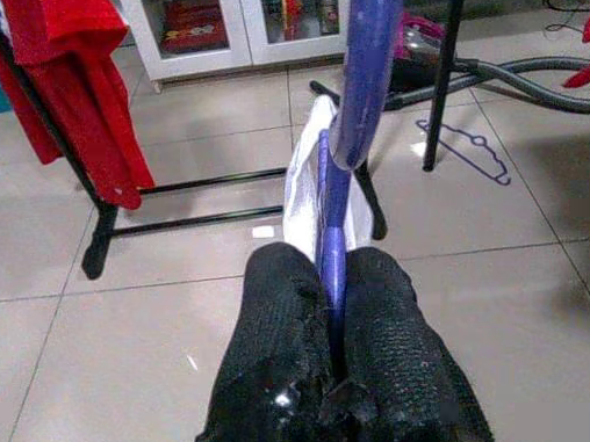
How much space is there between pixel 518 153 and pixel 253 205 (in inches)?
25.85

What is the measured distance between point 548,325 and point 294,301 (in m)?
0.913

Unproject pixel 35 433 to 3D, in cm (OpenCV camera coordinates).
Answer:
(-46.7, 38.2, 82.4)

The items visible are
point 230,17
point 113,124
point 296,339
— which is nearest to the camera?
point 296,339

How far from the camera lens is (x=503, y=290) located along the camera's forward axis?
2.939 ft

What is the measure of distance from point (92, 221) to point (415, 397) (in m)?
1.223

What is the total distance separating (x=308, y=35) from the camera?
146.9 centimetres

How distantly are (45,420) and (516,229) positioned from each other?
0.996 m

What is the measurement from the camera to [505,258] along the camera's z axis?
94.4 cm

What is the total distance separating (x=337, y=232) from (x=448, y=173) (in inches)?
43.66

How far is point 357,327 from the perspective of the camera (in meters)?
0.070

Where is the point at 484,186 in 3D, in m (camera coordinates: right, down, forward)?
(0.438, -0.080, 1.083)

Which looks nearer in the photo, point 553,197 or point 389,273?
point 389,273

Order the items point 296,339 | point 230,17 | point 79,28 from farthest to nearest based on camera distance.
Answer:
point 230,17
point 79,28
point 296,339

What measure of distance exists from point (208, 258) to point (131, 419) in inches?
14.27

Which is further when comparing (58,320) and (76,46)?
(58,320)

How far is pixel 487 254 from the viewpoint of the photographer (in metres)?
0.954

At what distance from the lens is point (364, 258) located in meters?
0.087

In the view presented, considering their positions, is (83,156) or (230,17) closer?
(83,156)

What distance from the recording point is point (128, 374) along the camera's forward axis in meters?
0.877

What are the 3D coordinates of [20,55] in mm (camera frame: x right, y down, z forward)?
(-427, -257, 724)

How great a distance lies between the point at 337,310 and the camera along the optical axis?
0.080 metres

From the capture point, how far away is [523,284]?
2.946 feet
